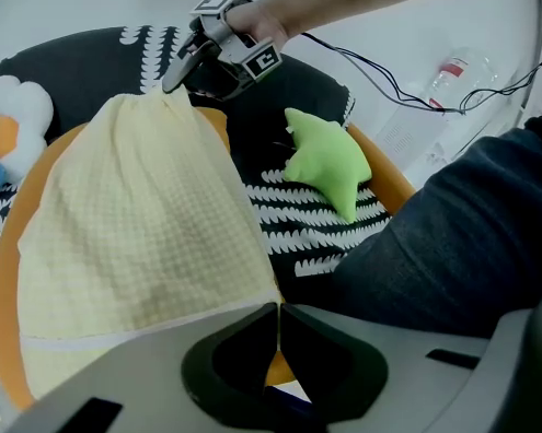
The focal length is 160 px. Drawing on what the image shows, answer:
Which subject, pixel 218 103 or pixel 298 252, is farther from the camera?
pixel 218 103

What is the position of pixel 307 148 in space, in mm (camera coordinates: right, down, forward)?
(89, -171, 389)

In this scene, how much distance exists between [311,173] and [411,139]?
2.590 ft

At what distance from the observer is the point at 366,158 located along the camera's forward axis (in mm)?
539

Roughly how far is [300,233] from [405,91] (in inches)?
37.40

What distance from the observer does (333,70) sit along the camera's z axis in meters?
0.47

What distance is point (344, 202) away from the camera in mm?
409

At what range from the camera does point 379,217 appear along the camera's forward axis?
1.575 ft

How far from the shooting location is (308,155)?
0.38m

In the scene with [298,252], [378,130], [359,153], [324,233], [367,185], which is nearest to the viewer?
[298,252]

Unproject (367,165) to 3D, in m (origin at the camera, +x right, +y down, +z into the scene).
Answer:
(0.314, -0.169, 0.483)

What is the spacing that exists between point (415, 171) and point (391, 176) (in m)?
0.44

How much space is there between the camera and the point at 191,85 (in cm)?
34.1

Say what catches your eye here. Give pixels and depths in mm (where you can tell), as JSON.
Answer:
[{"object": "shorts", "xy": [134, 234]}, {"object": "star toy", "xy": [325, 164], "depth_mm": 385}]

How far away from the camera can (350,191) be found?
40.2 cm

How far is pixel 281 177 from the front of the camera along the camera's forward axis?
442 millimetres

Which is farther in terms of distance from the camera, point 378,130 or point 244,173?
point 378,130

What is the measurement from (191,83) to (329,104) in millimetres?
458
